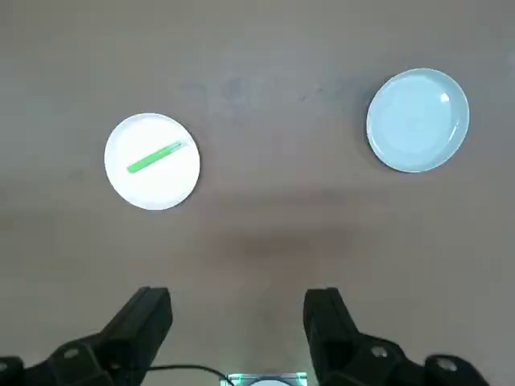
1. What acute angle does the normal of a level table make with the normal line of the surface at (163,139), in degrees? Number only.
2
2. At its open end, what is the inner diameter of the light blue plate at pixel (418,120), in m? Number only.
0.170
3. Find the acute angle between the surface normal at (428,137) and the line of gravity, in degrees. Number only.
1
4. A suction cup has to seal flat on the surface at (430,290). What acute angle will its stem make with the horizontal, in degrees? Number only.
90
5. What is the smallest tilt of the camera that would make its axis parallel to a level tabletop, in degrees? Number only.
80
